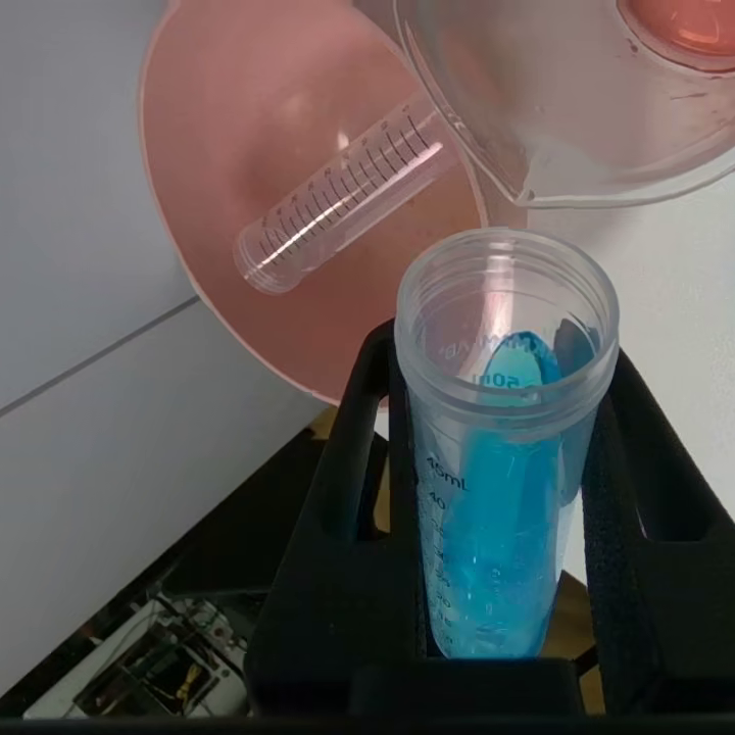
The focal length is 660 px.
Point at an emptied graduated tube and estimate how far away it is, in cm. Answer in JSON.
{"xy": [399, 156], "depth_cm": 22.5}
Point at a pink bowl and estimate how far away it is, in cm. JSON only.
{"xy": [277, 75], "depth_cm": 24.6}
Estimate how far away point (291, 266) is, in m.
0.260
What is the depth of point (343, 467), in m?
0.092
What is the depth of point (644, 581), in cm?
7.2
